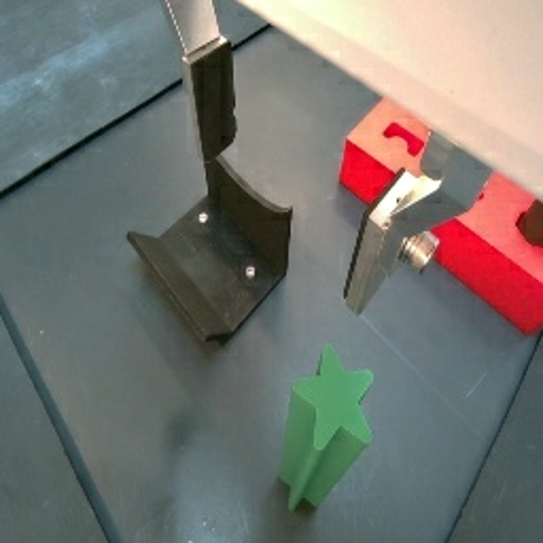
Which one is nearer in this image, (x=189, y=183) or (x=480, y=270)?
(x=480, y=270)

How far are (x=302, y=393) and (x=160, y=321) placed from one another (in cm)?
21.7

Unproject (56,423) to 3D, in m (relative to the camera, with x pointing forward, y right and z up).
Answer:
(0.279, -0.178, -0.097)

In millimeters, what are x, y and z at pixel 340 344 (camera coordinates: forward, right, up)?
(312, 71, -52)

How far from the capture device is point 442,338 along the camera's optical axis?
31.6 cm

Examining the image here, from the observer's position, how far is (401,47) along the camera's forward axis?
0.070 meters

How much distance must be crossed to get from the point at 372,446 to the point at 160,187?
1.019ft

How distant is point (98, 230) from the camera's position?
37.0 cm

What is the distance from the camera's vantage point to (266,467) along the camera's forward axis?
265 millimetres

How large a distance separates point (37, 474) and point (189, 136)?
0.324 m

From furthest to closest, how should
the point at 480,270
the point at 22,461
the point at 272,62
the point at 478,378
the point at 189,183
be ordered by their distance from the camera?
1. the point at 272,62
2. the point at 189,183
3. the point at 480,270
4. the point at 478,378
5. the point at 22,461

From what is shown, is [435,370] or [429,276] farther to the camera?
[429,276]

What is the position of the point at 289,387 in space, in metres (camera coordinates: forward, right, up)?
(0.294, 0.021, -0.077)

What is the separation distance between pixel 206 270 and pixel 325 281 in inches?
4.82

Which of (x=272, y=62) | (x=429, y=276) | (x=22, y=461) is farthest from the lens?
(x=272, y=62)

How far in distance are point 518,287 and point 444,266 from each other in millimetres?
67

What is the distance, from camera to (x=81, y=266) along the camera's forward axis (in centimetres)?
34.8

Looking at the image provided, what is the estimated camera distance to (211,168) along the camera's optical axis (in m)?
0.347

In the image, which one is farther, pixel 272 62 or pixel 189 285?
pixel 272 62

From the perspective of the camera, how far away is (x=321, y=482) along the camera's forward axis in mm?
197

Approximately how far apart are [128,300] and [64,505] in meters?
0.143

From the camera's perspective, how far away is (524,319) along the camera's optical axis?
31.1 cm

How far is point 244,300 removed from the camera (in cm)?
32.4
